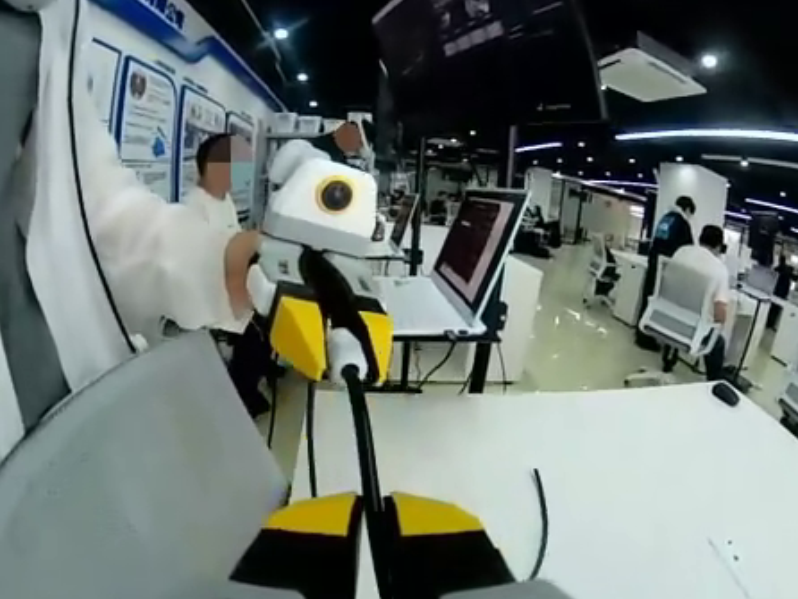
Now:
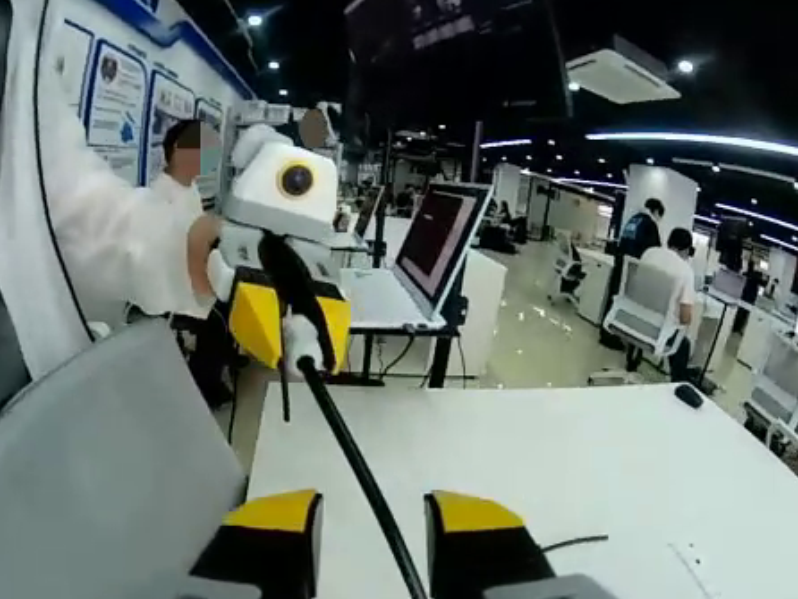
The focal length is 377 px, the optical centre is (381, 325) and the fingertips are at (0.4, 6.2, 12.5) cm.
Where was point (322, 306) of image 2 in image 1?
[366, 320]
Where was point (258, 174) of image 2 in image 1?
[297, 190]
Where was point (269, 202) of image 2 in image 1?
[308, 218]
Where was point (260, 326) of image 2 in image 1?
[304, 340]
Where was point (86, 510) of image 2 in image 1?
[125, 518]
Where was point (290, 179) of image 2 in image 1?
[330, 195]
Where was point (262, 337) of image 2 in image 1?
[305, 350]
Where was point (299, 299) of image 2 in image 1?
[341, 313]
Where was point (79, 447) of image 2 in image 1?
[119, 457]
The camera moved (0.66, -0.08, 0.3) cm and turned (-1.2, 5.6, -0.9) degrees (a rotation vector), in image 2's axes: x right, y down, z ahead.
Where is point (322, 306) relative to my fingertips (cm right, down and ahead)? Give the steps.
In image 1: (366, 320)
Lens distortion: small
Corrected for the turn = (366, 320) rotated by (1.2, -5.6, 0.9) degrees = (329, 311)
Parallax in x = 329 - 322 = 7 px, too small to triangulate
Depth by eye ≈ 22.1 cm
Right of the camera = (x - centre x) * depth / focal length = (322 - 381) * 22.1 / 377 = -3.5 cm
Down from the camera = (y - centre y) * depth / focal length = (306 - 325) * 22.1 / 377 = -1.1 cm
Offset = (right, down, depth) - fingertips = (-3.5, -1.1, 22.1) - (0.4, 6.2, 12.5) = (-3.9, -7.3, 9.6) cm
Between the fingers? no
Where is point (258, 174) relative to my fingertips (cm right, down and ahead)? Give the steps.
In image 1: (297, 190)
Lens distortion: too large to triangulate
Depth by eye ≈ 24.0 cm
Right of the camera ≈ -8.6 cm
Down from the camera ≈ -10.6 cm
Offset = (right, down, depth) - fingertips = (-8.6, -10.6, 24.0) - (0.4, 6.2, 12.5) = (-9.0, -16.8, 11.5) cm
Between the fingers? no
